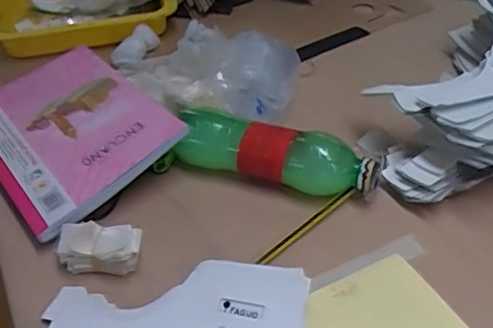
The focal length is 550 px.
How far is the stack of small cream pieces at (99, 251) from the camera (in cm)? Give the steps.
Endpoints: (56, 247), (140, 250)
Real size ≈ 7.3 cm
Size in pixels = √((140 − 56)² + (250 − 247)²) = 84 px
Depth = focal length × real size ÷ size in pixels = 550 × 7.3 ÷ 84 = 47.8 cm
